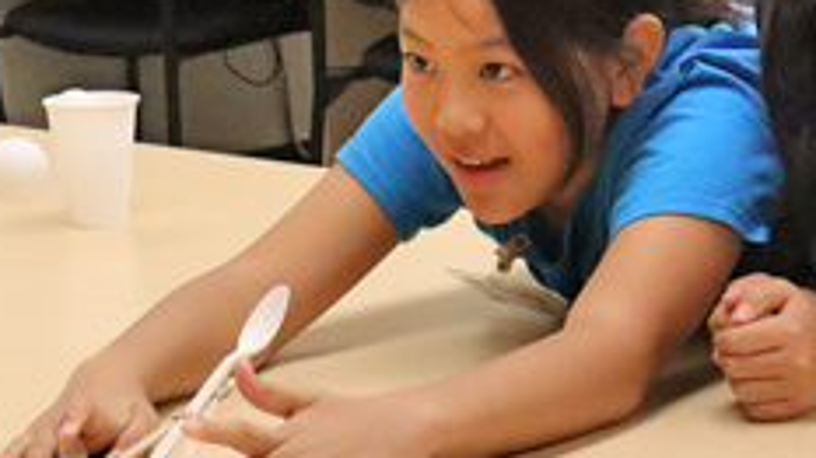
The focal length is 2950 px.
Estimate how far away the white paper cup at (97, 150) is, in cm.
220.5
